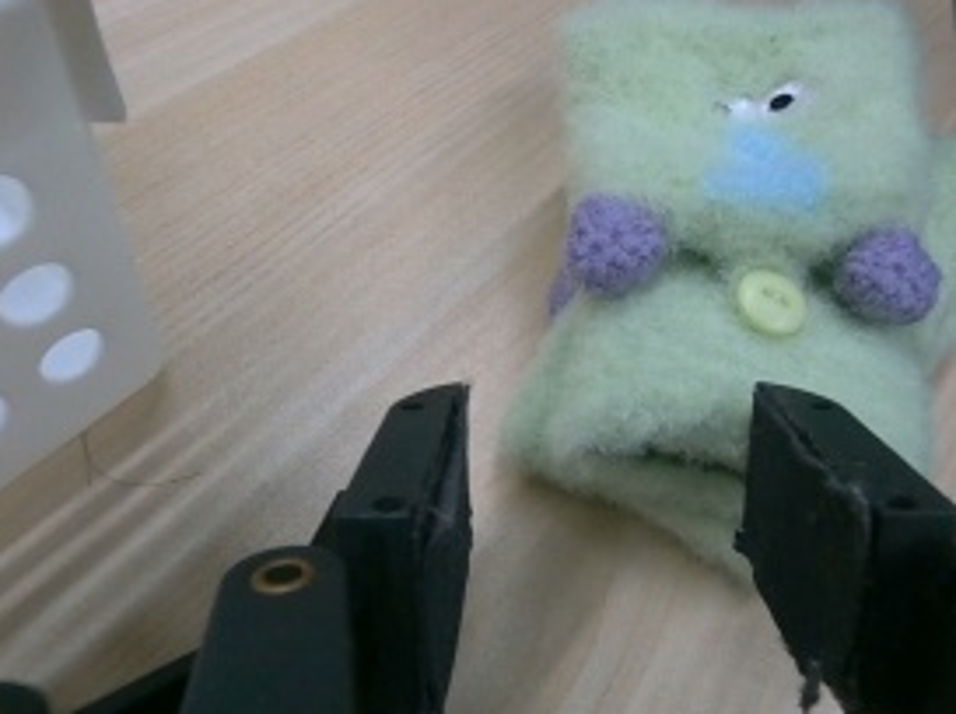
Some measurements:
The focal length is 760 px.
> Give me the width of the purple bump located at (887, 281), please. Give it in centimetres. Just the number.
1.5
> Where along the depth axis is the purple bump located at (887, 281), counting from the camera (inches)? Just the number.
4.8
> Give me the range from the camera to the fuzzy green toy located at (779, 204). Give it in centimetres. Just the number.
12.6
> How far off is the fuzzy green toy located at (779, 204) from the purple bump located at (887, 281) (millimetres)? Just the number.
22
